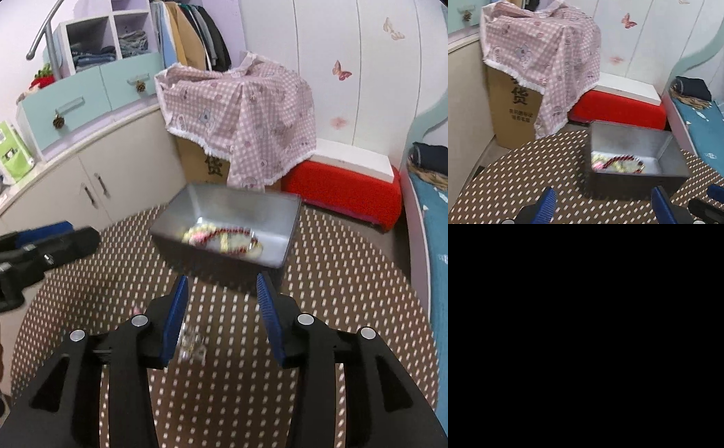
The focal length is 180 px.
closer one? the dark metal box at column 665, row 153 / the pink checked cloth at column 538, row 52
dark metal box

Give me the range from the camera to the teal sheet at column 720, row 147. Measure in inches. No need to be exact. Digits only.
35

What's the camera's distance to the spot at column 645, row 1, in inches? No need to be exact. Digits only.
47

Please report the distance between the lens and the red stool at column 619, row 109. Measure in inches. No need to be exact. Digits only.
53

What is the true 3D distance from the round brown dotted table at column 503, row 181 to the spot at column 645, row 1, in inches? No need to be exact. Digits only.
59

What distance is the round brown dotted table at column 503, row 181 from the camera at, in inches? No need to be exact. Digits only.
9

